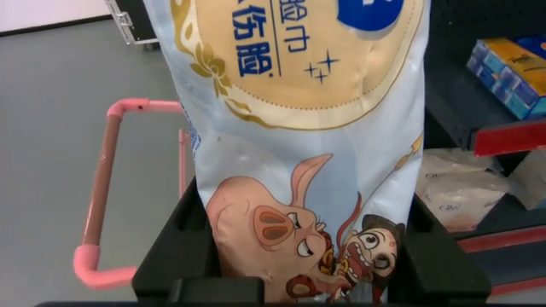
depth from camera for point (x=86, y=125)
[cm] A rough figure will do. Roughly 196 cm.
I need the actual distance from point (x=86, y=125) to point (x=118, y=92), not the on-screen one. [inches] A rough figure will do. Best guess: 14 in.
